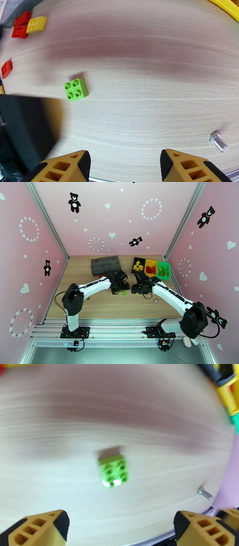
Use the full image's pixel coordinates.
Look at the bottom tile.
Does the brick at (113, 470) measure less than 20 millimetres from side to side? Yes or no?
no
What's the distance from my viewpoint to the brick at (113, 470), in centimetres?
Around 14.2 centimetres.
